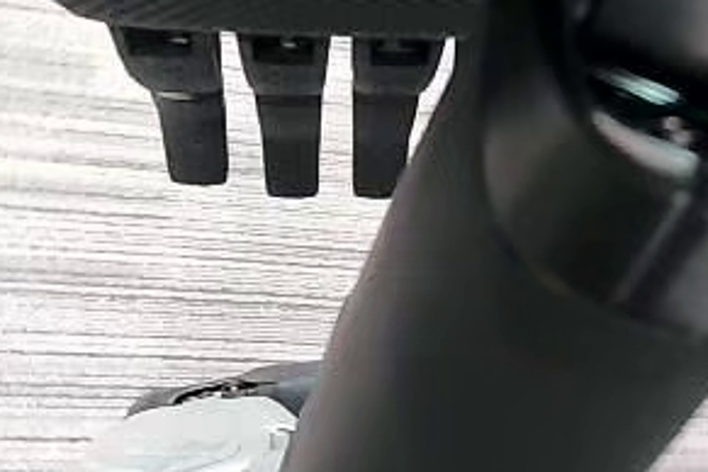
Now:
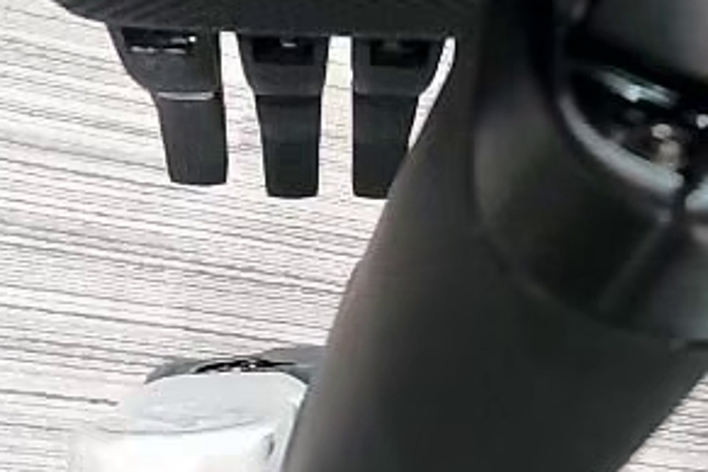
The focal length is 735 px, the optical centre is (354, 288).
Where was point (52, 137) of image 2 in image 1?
[8, 175]
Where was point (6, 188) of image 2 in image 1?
out of view
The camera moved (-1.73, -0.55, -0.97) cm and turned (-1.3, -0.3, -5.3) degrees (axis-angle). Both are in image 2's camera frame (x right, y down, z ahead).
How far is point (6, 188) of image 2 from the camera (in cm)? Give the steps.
In image 1: out of view, so can't triangulate
Estimated depth ~ 58.3 cm
